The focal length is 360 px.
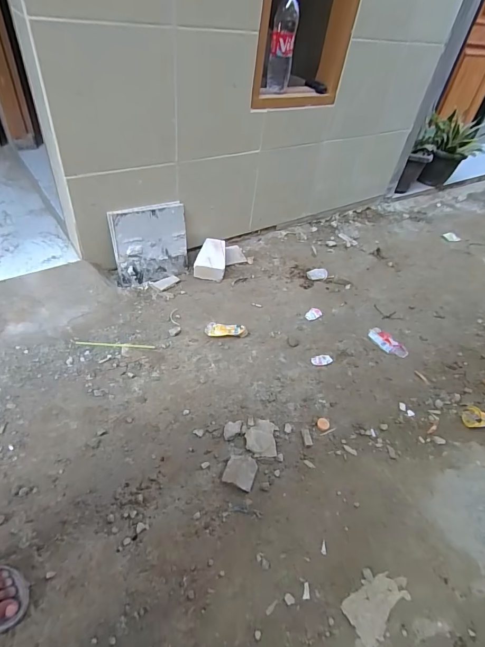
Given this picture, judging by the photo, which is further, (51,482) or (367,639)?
(51,482)

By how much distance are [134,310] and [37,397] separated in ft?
1.424

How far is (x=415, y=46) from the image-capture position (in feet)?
4.742

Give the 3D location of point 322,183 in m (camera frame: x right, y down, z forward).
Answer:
(0.389, -0.675, 1.717)

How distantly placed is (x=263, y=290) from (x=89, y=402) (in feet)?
2.630

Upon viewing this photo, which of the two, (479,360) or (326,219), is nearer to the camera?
(479,360)

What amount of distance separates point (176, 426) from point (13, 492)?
40.9 cm

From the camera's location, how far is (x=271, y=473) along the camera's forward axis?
968 mm

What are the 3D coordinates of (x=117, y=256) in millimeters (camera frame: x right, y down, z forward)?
(-468, -252, 1354)

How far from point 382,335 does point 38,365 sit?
120.7 centimetres

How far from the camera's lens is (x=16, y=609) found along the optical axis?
0.709 metres

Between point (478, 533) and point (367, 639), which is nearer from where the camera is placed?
point (367, 639)

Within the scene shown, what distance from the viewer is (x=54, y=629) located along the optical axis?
27.63 inches

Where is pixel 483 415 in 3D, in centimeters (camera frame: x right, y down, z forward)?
(78.0, 29.6, 115.2)

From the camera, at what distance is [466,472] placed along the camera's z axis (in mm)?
991

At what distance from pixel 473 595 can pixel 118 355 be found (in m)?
1.108

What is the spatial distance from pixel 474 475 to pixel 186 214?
1312mm

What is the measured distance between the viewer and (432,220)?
2074 mm

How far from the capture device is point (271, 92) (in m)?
1.325

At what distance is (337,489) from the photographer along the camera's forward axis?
935 mm

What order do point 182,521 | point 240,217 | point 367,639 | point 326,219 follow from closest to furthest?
point 367,639 < point 182,521 < point 240,217 < point 326,219

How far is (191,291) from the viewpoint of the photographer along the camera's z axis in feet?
4.788

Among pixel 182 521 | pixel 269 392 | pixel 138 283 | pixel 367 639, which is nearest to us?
pixel 367 639
